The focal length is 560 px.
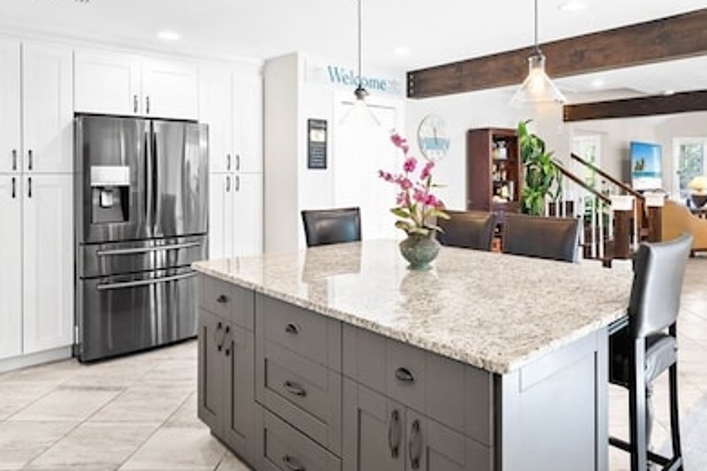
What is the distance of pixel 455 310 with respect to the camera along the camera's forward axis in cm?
180

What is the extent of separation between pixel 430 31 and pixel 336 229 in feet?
5.19

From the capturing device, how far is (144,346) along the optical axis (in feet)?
14.1

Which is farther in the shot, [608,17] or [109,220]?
[109,220]

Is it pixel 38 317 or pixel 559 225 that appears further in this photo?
pixel 38 317

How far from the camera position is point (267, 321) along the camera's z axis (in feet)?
7.56

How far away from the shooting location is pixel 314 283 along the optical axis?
89.9 inches

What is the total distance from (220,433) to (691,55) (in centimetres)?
356

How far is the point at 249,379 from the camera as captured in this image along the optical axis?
2.48m

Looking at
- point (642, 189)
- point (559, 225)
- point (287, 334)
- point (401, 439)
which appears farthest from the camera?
point (642, 189)

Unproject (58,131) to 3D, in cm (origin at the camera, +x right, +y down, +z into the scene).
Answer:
(-205, -74, 403)

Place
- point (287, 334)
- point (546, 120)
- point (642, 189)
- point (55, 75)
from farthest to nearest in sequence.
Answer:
point (642, 189)
point (546, 120)
point (55, 75)
point (287, 334)

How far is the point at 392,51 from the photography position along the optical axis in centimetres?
453

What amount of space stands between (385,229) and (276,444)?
3.25 m

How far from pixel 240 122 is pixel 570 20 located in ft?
9.12

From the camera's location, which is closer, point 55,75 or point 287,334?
point 287,334

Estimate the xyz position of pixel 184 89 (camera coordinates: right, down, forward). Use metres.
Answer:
(-1.35, -1.18, 4.52)

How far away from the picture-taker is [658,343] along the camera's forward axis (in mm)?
1914

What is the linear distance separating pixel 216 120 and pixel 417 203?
2.77m

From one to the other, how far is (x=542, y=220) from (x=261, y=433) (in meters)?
1.84

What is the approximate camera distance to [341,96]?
4912mm

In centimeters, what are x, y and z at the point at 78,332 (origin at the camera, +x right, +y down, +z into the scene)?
(-193, 67, 420)

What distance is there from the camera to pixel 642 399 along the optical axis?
5.68 feet
